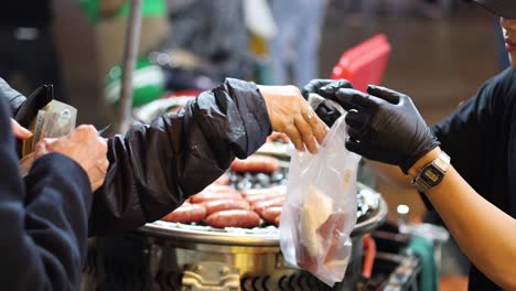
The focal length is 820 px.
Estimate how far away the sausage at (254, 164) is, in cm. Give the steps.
Opposite edges: (230, 165), (279, 166)
Real size ≈ 20.3 cm
Apparent size = √((279 - 230)² + (166 - 165)²) = 49 px
Distance from the camera = focal length × real size / apparent size = 820 × 20.3 / 49 = 339.7 cm
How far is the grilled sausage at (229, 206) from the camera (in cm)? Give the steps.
Opposite edges: (206, 209), (248, 203)
Real size ≈ 14.9 cm
Apparent size = √((248 - 206)² + (209 - 203)²) = 42 px
Distance from the camera = focal length × real size / apparent size = 820 × 14.9 / 42 = 290.9 cm
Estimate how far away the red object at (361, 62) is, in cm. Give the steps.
Opposite edges: (381, 33), (357, 89)
Real size ≈ 25.2 cm
Apparent size = √((381 - 357)² + (89 - 33)²) = 61 px
Distance from the camera = focal length × real size / apparent size = 820 × 25.2 / 61 = 338.8 cm
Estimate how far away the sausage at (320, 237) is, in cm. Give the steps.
Opposite edges: (310, 220), (310, 271)
Real size ≈ 15.5 cm
Apparent size = 271 - 220 = 51 px
Distance from the camera = focal length × real size / apparent size = 820 × 15.5 / 51 = 249.2 cm
